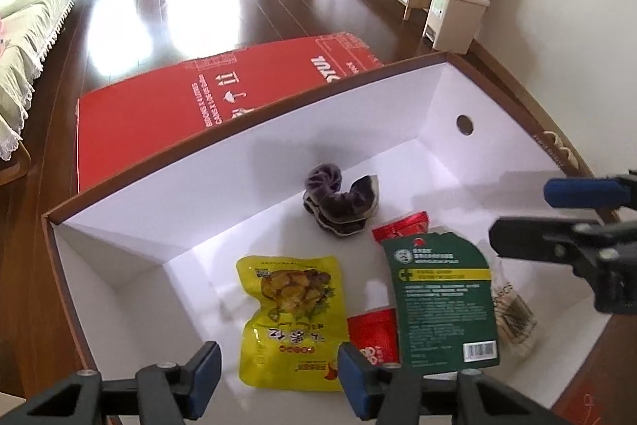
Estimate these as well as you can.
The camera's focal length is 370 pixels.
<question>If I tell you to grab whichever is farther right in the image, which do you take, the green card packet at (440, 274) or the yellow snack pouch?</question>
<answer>the green card packet</answer>
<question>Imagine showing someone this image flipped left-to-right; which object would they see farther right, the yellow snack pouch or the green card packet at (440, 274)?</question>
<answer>the yellow snack pouch</answer>
